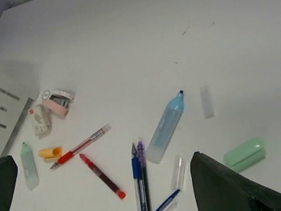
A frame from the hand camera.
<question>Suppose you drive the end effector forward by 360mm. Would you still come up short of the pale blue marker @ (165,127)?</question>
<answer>No.</answer>
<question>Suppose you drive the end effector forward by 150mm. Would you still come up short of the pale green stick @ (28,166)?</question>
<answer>Yes.</answer>
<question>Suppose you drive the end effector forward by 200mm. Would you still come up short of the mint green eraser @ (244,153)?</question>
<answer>No.</answer>
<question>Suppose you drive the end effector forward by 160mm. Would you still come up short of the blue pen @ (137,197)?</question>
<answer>No.</answer>
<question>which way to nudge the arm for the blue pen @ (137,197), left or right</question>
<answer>Right.</answer>
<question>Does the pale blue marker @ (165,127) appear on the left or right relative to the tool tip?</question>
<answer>Right.</answer>
